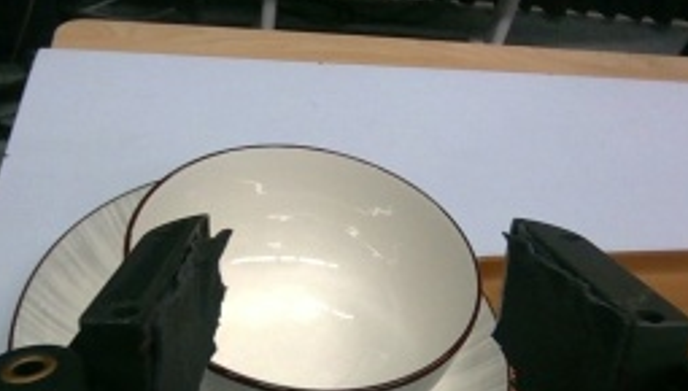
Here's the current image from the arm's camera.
1. Locate a bowl with one point.
306,284
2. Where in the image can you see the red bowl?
I can't answer that: there isn't a red bowl in the photo.
